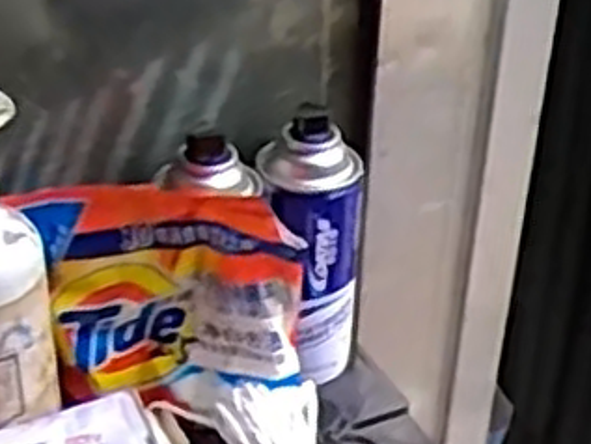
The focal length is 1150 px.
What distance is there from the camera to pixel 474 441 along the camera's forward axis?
3.034 ft

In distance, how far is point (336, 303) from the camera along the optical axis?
0.654 metres

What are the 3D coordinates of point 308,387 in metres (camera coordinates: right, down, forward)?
(0.007, 0.085, 0.592)

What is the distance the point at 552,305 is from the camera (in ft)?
3.501

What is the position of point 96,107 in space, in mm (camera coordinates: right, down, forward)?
(-103, -59, 598)

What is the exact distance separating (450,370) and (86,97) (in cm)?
40.6

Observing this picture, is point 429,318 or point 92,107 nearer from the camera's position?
point 92,107

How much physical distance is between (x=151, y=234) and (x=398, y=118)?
17.3 centimetres

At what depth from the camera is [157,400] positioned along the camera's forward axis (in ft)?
2.033

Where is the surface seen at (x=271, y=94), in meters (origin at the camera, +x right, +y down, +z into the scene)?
(-0.013, -0.071, 0.642)

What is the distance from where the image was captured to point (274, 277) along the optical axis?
58.3 centimetres

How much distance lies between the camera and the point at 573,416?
3.427 ft

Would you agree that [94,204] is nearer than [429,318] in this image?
Yes

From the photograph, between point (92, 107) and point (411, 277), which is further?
point (411, 277)

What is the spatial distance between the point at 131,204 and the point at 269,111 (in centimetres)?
10.8

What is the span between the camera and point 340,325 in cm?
66.8

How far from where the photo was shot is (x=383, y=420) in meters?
0.654

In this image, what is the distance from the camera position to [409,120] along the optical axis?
677 mm

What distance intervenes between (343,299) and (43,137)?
7.64 inches

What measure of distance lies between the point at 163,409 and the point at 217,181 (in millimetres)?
123

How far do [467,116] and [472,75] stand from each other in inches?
1.08
